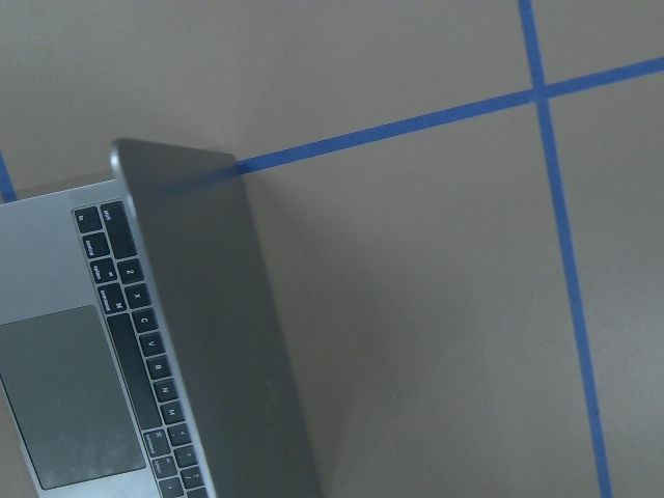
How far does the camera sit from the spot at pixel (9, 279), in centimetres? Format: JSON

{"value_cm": 35.5}

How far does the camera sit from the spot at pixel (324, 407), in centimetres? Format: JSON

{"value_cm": 39.2}

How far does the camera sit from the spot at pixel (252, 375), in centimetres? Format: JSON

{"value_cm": 27.1}

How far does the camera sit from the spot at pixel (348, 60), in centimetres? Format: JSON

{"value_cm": 35.2}

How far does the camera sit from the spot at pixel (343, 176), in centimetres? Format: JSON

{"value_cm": 36.5}

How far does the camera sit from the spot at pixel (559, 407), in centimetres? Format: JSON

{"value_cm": 40.4}

